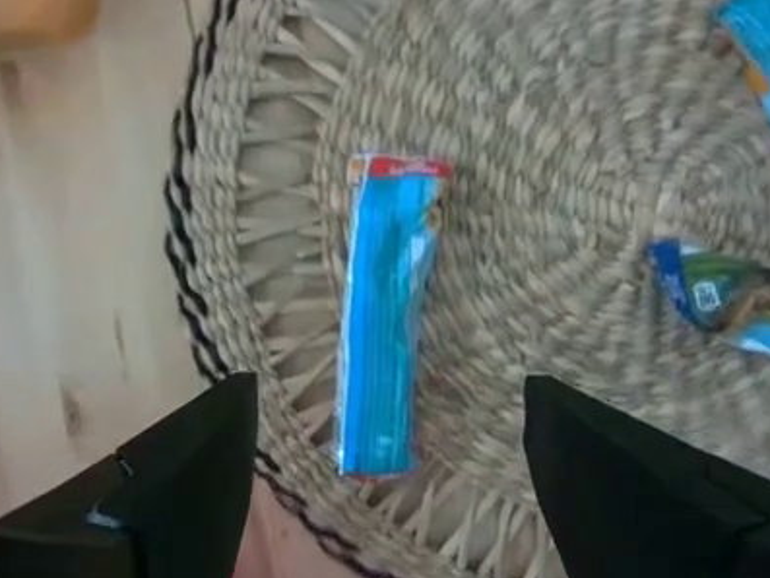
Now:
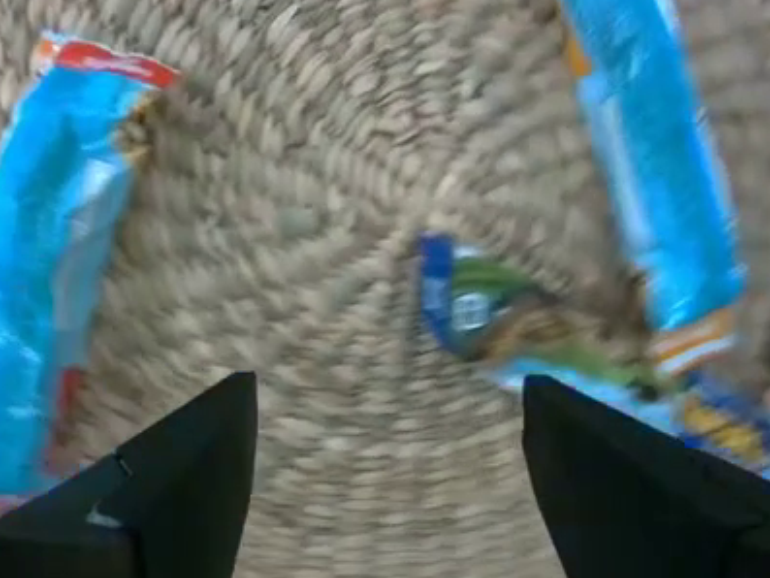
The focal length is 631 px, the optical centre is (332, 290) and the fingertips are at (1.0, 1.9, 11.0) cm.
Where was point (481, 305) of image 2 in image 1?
[715, 287]
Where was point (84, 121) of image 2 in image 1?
[402, 213]
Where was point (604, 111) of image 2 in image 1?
out of view
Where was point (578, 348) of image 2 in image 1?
out of view
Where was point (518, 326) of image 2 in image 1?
[750, 300]
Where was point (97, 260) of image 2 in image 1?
[419, 303]
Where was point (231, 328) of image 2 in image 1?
[516, 336]
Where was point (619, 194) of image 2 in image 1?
out of view
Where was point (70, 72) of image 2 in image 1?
[382, 181]
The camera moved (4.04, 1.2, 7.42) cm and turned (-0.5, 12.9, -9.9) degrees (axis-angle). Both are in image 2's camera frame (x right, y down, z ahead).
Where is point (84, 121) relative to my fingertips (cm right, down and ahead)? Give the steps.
In image 1: (402, 213)
Lens distortion: small
With the camera's turn undone = (402, 213) rotated by (0.5, -12.9, 9.9) degrees = (273, 208)
Disparity in x = 273 - 84 = 189 px
Pixels from centre = 273 - 332 = -59 px
Depth = (focal length * move right - pixels from centre * move ahead) / disparity = (631 * 4.04 - (-59) * 7.42) / 189 = (2549.24 - (-437.78)) / 189 = 2987.02 / 189 = 15.8 cm
Right of the camera = (x - centre x) * depth / focal length = (84 - 332) * 15.8 / 631 = -6.2 cm
Down from the camera = (y - centre y) * depth / focal length = (121 - 290) * 15.8 / 631 = -4.2 cm
Offset = (right, down, depth) - fingertips = (-6.2, -4.2, 15.8) - (1.0, 1.9, 11.0) = (-7.2, -6.1, 4.8) cm
Would closing now pinch that exact spot? no
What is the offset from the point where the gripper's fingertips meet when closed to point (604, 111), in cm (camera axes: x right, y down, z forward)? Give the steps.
In image 1: out of view, so can't triangulate
Depth ≈ 18.2 cm
Right of the camera = (x - centre x) * depth / focal length = (604 - 332) * 18.2 / 631 = 7.8 cm
Down from the camera = (y - centre y) * depth / focal length = (111 - 290) * 18.2 / 631 = -5.2 cm
Offset = (right, down, depth) - fingertips = (7.8, -5.2, 18.2) - (1.0, 1.9, 11.0) = (6.8, -7.1, 7.2) cm
Would closing now pinch that exact spot? no
